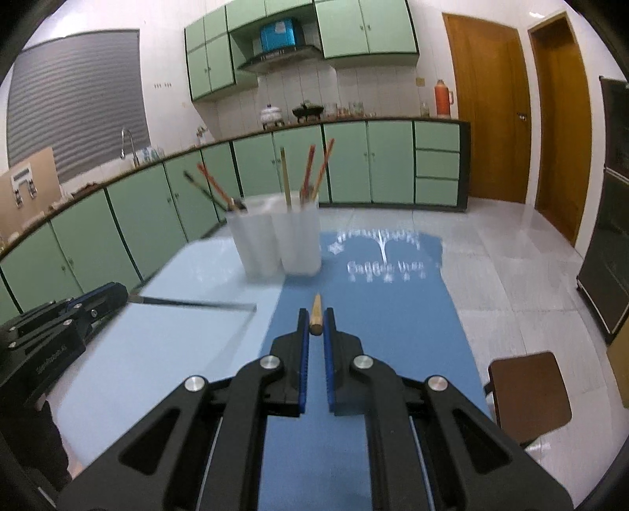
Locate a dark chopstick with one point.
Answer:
(197, 303)

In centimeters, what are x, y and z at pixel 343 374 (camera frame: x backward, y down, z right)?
(-7.7, 4.1, 1.0)

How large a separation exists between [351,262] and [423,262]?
12.9 cm

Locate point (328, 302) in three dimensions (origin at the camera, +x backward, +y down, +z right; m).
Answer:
(-0.341, 0.064, 0.018)

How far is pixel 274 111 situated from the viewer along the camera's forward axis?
6.623 ft

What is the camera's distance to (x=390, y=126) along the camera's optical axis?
5.246ft

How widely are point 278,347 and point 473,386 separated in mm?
228

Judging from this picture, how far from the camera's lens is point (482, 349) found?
0.717 m

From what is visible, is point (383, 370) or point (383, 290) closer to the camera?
point (383, 370)

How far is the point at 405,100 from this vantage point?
184.1 centimetres

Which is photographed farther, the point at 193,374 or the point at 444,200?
the point at 444,200

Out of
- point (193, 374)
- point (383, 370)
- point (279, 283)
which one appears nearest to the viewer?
point (383, 370)

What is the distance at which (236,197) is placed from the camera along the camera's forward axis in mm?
2292

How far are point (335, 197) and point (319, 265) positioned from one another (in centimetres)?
176.8

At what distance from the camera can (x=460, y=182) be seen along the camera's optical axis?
162.9 cm

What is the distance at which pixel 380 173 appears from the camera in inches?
72.27

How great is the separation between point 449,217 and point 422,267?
5.435 feet

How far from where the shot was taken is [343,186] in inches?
78.91
